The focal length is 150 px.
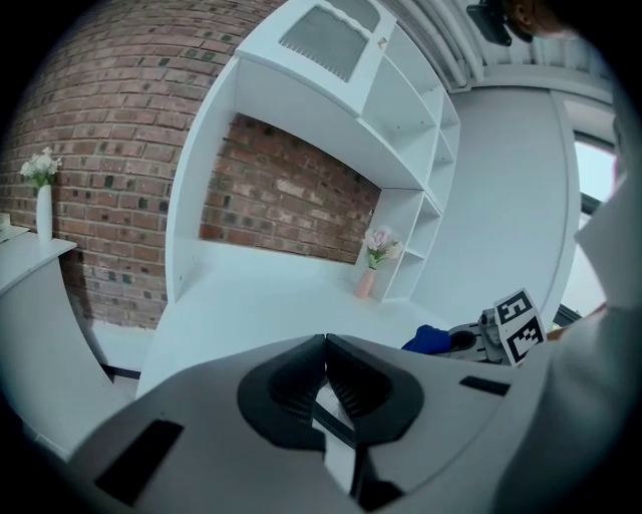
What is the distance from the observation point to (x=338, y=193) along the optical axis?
68.4 cm

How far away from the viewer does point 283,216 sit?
0.595 m

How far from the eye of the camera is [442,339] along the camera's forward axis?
19.6 cm

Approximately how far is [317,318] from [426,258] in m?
0.683

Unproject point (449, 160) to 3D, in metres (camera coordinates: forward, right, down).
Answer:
(0.610, 0.695, -0.542)

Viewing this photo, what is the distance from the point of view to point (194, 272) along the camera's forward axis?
0.364m

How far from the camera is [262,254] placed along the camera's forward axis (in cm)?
52.9

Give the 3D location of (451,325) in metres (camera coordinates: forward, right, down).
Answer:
(0.598, 0.647, 0.346)

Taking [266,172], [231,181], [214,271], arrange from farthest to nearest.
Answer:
[266,172] → [231,181] → [214,271]

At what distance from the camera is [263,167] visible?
487 millimetres

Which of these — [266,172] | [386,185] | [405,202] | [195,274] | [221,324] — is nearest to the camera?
[221,324]

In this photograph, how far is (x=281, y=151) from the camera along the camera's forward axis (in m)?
0.494

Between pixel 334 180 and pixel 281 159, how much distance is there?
25.5 cm

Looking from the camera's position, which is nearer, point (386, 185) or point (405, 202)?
point (405, 202)

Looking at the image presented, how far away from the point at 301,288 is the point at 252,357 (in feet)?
1.505

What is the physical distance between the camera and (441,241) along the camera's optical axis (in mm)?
694

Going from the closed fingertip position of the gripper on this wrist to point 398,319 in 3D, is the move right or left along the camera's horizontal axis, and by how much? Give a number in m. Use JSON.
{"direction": "right", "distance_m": 0.268}

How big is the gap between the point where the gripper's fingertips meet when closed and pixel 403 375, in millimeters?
64

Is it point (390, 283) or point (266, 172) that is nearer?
point (266, 172)

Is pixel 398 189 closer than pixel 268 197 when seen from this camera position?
No

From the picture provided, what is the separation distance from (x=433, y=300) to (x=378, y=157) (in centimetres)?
74.4

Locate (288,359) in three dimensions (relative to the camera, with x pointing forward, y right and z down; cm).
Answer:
(7.2, -1.9, 5.5)

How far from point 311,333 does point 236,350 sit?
162mm

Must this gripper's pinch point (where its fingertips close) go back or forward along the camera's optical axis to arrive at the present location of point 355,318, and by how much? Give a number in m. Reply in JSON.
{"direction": "forward", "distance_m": 0.329}

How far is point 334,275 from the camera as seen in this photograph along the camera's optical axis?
0.737 metres

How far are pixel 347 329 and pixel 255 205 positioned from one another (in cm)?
52.4

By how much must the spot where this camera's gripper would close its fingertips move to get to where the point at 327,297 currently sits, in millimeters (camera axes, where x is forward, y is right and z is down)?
(408, 3, 86)
